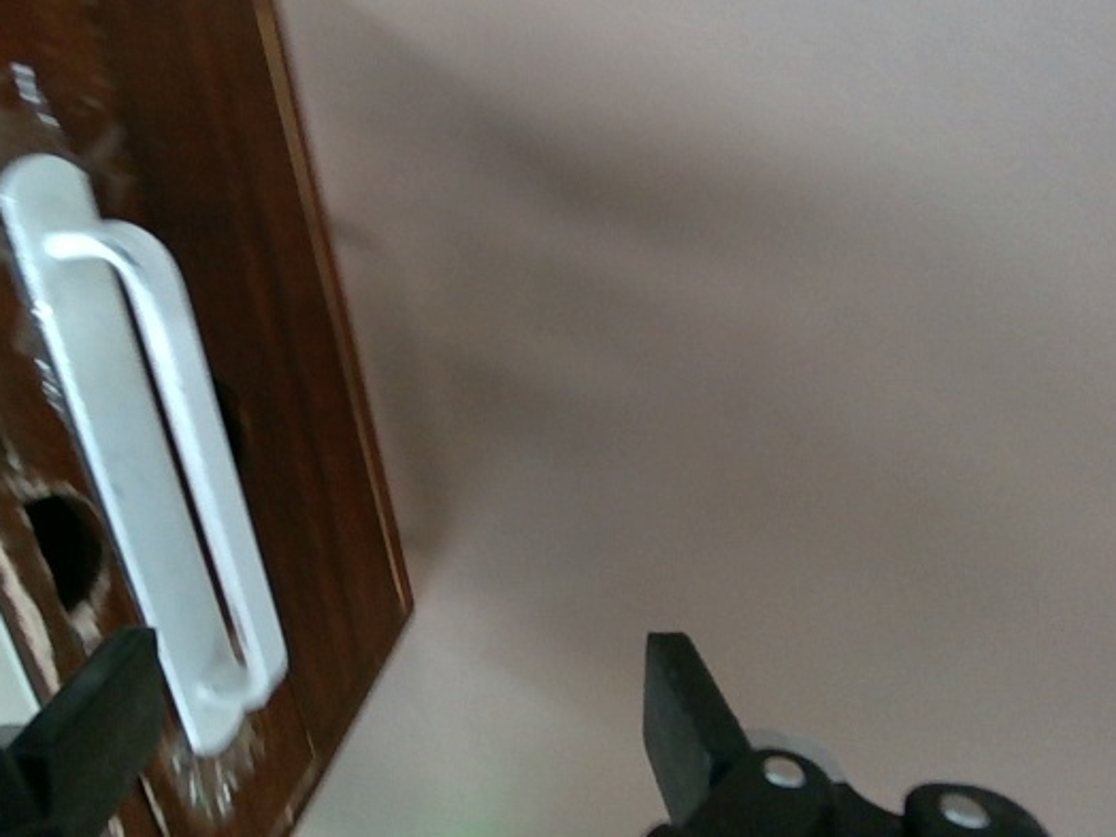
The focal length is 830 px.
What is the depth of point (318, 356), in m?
0.387
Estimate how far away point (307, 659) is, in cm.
36.6
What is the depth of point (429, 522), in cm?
46.1
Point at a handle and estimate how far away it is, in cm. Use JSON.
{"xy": [143, 454], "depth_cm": 24.4}
